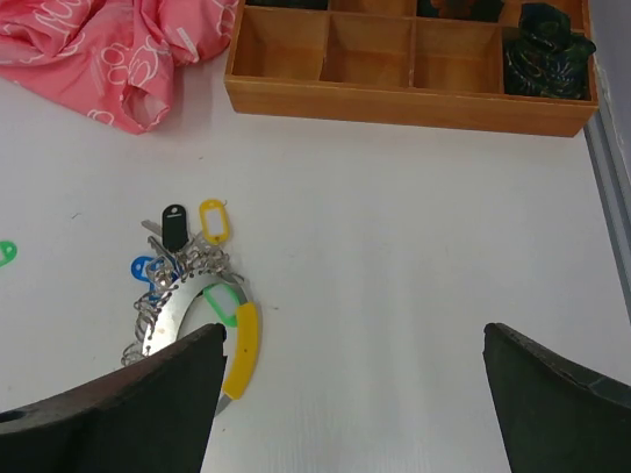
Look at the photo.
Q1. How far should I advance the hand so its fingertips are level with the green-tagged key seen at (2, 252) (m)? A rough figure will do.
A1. Around 0.19 m.

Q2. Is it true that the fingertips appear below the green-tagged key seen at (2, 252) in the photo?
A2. Yes.

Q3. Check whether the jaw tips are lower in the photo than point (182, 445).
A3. No.

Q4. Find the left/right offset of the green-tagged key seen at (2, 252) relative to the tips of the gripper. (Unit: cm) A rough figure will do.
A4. 32 cm to the left.

